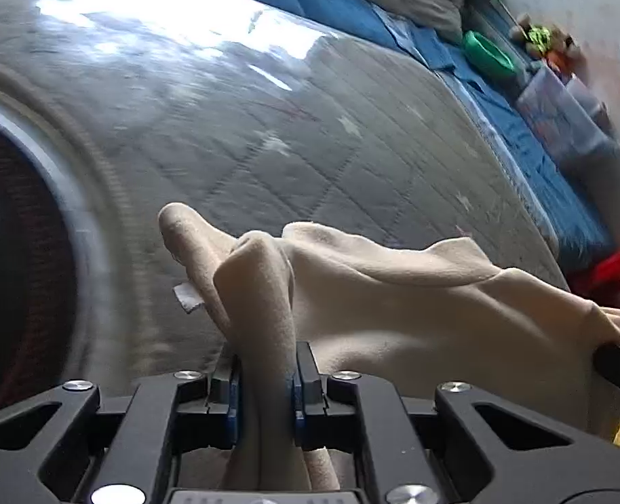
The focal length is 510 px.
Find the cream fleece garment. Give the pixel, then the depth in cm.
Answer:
(406, 291), 20.6 cm

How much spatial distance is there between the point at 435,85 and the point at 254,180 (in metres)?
0.43

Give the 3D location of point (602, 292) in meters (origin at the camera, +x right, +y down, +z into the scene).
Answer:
(1.103, 0.160, 1.662)

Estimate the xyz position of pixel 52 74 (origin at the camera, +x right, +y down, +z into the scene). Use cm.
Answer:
(-16.8, -11.7, 28.6)

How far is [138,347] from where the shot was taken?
0.22 metres

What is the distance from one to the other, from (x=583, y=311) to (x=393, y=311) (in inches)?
4.06

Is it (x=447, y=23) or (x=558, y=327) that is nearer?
(x=558, y=327)

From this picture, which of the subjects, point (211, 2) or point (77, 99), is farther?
point (211, 2)

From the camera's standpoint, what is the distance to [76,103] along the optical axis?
0.932 feet

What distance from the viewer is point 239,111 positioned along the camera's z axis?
37.3 centimetres

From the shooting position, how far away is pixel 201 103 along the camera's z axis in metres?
0.35

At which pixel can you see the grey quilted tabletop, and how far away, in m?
(196,108), 0.347 m

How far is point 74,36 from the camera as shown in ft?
1.05

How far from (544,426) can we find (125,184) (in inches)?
9.91

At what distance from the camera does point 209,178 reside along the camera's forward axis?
313 millimetres

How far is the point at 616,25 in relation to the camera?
1.93 metres

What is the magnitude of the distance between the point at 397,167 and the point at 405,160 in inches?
0.84

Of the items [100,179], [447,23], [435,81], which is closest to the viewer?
[100,179]

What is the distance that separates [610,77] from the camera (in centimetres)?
197.9
